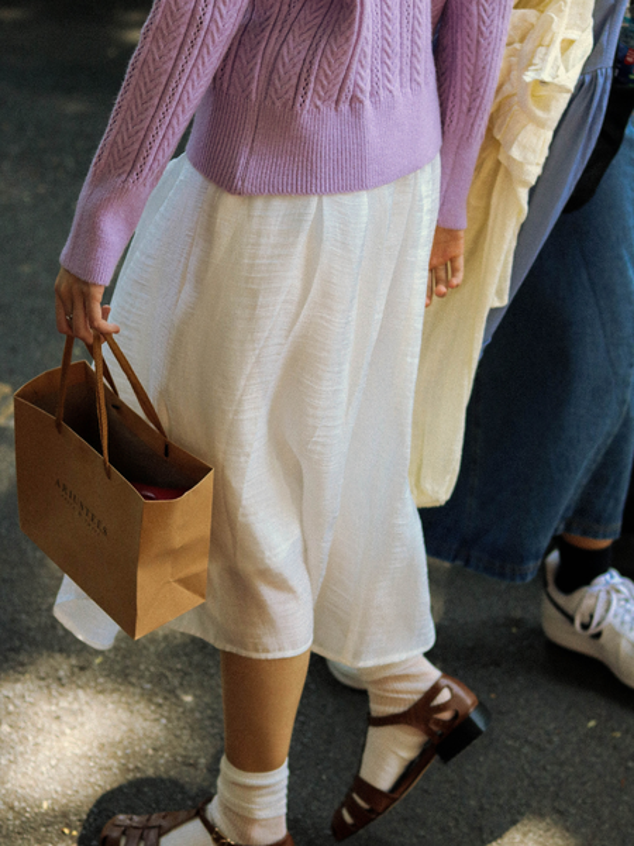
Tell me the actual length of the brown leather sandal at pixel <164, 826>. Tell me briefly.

Looks like 0.25 meters.

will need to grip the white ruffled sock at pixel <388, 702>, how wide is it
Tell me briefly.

Just about 0.08 meters.

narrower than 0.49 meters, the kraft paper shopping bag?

Yes.

